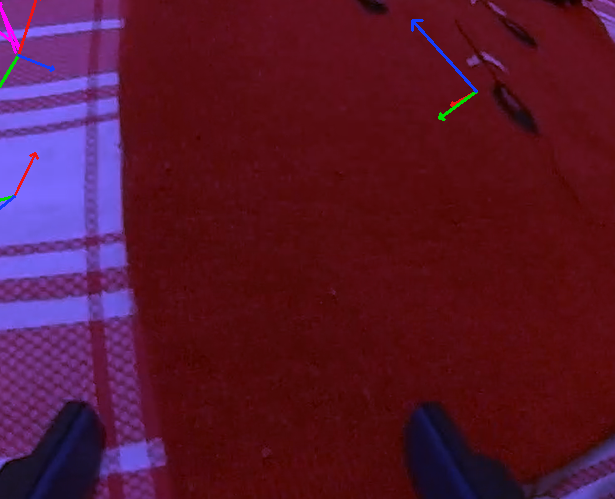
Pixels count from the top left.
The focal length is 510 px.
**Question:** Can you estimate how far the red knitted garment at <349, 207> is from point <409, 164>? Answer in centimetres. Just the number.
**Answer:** 3.3

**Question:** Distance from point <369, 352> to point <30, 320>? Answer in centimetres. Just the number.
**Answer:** 8.6

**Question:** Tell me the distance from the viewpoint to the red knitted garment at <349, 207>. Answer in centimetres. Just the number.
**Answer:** 14.9

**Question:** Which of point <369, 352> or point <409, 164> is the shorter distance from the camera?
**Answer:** point <369, 352>

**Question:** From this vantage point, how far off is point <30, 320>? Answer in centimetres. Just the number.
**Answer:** 11.3

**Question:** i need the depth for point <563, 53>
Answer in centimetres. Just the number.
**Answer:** 27.2

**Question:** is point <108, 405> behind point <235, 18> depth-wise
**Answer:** no

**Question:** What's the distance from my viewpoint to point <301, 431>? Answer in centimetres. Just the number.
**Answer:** 11.0

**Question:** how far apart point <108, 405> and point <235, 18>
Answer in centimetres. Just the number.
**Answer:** 15.4

